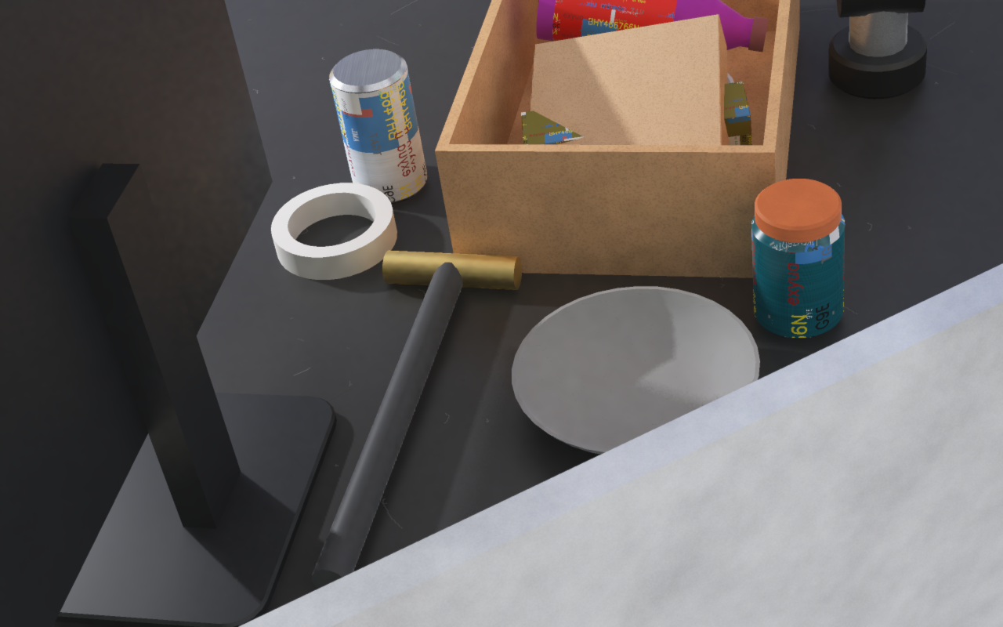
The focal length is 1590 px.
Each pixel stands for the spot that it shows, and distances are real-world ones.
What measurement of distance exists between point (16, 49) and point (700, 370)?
54.1 cm

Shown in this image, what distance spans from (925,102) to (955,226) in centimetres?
18.2

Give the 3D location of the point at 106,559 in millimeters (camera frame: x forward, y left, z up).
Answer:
(1092, 272, -169)

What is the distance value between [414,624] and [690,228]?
66.3 centimetres

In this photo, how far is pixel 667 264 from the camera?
49.57 inches

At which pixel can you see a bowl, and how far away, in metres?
[629,364], 1.187 metres

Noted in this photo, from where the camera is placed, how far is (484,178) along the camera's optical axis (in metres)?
1.237

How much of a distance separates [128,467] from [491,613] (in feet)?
1.481

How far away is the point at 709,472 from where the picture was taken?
65.9 centimetres

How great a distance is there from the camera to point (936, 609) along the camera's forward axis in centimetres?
80.9

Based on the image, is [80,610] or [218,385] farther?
[218,385]

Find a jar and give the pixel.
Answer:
(798, 258)

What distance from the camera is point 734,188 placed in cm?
119.9

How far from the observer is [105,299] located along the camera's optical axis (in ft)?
3.193

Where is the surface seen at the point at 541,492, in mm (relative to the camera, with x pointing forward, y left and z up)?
(640, -16, -72)

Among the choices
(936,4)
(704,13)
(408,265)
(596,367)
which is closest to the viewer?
(596,367)

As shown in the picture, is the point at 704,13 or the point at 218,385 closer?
the point at 218,385

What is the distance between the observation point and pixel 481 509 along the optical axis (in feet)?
3.602

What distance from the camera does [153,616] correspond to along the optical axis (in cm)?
104.7
